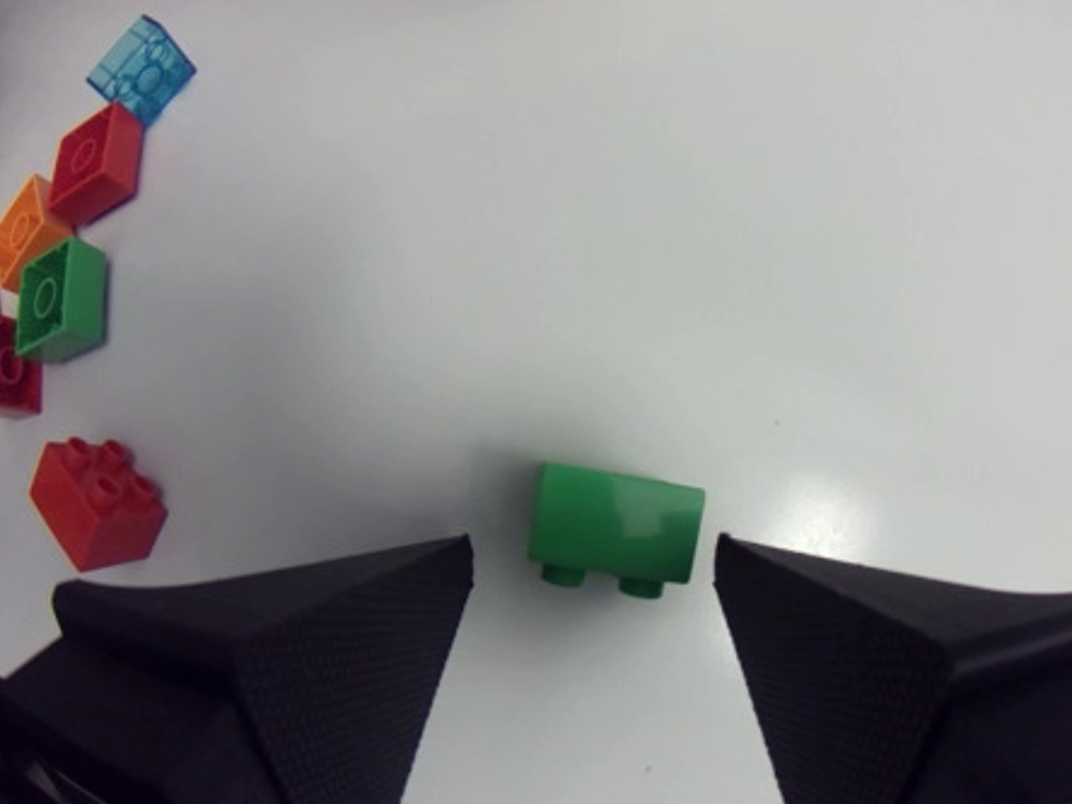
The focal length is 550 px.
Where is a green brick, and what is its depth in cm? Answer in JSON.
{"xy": [616, 525], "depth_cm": 10.1}
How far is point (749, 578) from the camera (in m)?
0.10
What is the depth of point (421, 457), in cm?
12.9
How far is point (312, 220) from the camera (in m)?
0.13
